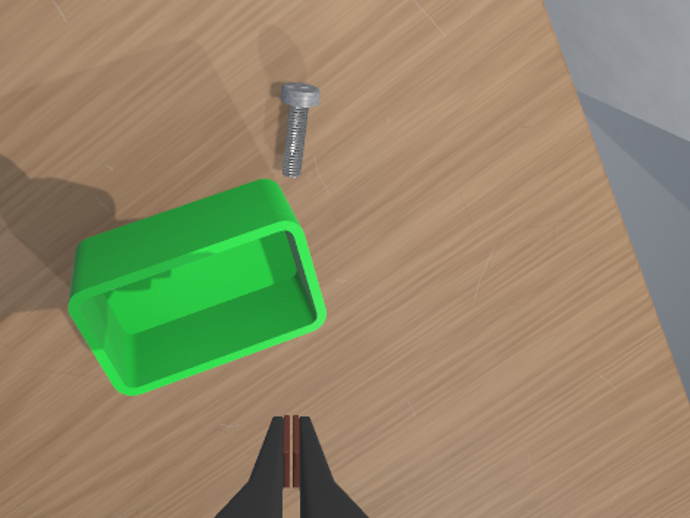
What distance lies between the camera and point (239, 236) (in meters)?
0.22

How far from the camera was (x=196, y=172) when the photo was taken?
24.3 centimetres

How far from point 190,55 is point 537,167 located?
170 mm

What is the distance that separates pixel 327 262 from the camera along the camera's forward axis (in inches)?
11.26

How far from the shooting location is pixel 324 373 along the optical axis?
0.32 meters

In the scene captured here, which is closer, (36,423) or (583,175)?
(36,423)

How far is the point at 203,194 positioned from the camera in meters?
0.25

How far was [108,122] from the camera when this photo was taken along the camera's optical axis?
22.2cm

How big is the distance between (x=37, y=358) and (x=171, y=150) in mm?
116

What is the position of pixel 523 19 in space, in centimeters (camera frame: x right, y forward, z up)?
(7.3, 25.3, 9.8)

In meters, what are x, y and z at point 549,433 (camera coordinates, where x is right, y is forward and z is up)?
(0.135, 0.414, -0.116)

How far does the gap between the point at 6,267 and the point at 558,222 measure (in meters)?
0.26

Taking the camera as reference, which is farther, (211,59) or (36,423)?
(36,423)

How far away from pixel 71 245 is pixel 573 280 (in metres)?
0.26

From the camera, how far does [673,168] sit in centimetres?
142.4

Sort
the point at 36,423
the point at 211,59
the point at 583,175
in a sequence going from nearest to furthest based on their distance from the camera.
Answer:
the point at 211,59
the point at 36,423
the point at 583,175

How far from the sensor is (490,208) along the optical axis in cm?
29.9

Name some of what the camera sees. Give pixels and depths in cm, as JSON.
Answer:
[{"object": "bolt", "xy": [296, 124], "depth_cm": 23.4}, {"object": "tray", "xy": [197, 295], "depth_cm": 26.9}]
